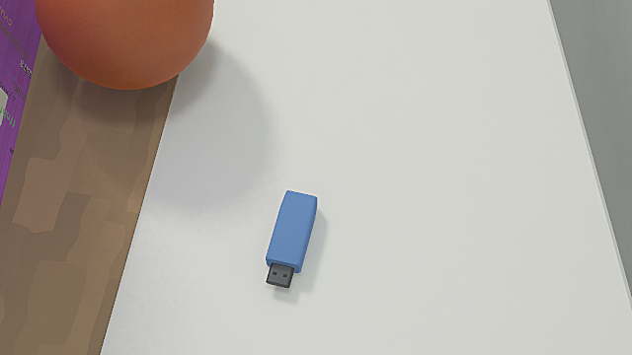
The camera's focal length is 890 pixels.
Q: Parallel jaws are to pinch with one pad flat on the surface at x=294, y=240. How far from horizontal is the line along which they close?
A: 90°
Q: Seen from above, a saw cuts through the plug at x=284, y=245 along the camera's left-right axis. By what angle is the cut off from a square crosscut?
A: 14°
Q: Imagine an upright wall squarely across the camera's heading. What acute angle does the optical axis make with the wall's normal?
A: 62°
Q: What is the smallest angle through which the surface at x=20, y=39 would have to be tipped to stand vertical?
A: 10°
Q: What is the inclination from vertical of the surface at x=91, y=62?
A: 10°
